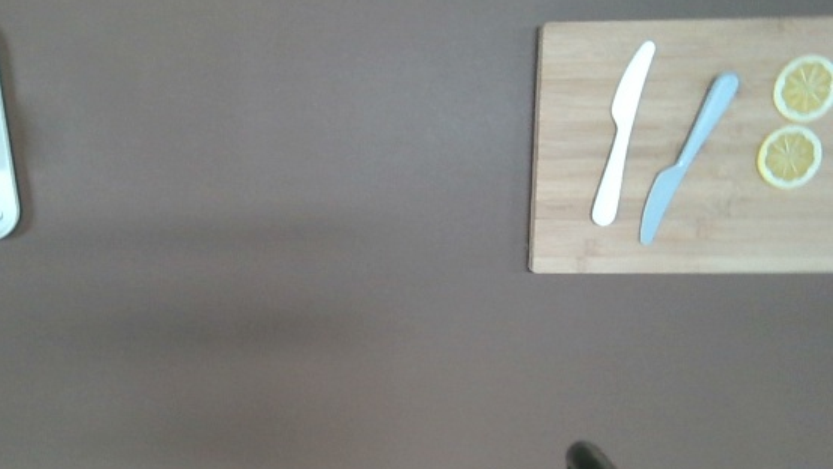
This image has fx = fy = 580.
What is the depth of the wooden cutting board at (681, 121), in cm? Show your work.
Physical size ≈ 23.7 cm
Edge pixels: (681, 21), (681, 271)
Size in pixels = 271 − 21 = 250 px
Distance from the camera = focal length × physical size / size in pixels = 580 × 23.7 / 250 = 55.0 cm
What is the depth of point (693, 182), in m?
0.562
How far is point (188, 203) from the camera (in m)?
0.595
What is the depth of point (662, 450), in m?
0.629
